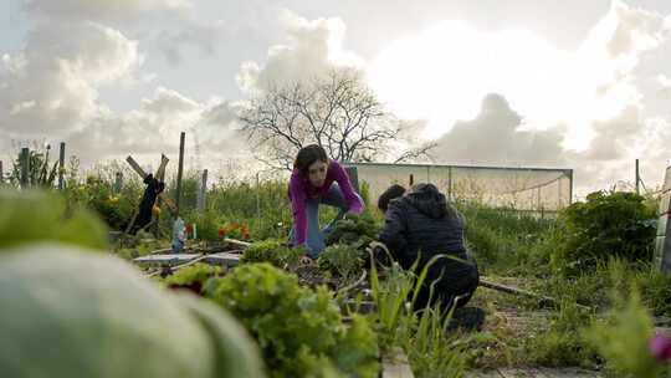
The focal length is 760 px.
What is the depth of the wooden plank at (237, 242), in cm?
922.3
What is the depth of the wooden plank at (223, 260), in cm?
703.1
